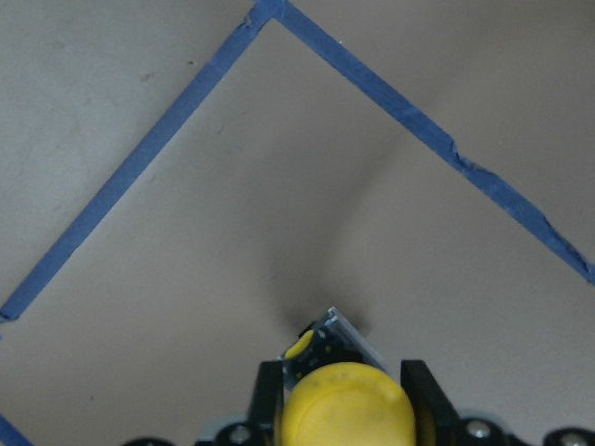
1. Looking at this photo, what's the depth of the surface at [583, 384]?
About 8.2 inches.
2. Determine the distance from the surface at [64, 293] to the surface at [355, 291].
About 5.4 inches.
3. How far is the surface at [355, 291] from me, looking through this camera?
Depth: 8.6 inches.
